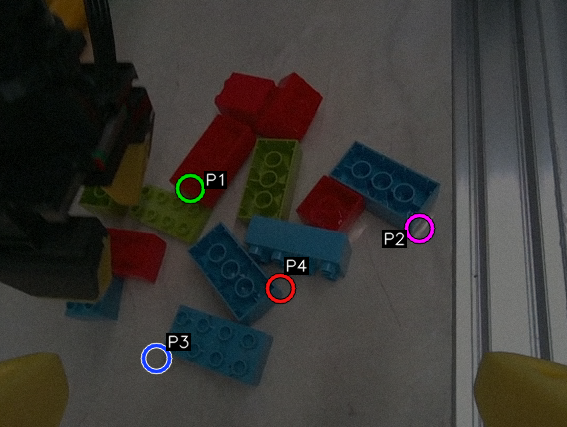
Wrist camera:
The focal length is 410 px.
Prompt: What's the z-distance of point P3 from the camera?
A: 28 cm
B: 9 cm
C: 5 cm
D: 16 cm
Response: A

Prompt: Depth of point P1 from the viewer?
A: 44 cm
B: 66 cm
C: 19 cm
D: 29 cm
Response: D

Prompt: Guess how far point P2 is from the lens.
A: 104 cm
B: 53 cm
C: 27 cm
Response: C

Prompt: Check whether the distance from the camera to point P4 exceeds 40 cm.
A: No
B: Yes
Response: A

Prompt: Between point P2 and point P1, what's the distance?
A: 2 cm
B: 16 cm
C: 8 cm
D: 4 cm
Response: B

